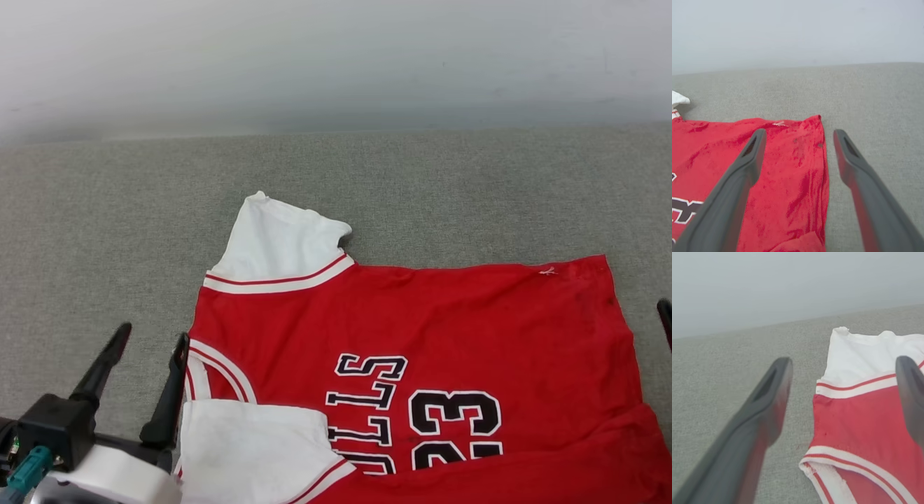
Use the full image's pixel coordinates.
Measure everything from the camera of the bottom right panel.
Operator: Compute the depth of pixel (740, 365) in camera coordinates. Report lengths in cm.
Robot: 37.2 cm.
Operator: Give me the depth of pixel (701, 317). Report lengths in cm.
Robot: 65.5 cm.
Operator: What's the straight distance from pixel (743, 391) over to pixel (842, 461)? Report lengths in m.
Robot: 0.151 m.
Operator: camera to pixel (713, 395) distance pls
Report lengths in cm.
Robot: 33.1 cm.
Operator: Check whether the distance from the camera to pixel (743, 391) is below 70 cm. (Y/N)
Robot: Y.
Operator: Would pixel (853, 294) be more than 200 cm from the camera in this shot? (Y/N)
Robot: N.
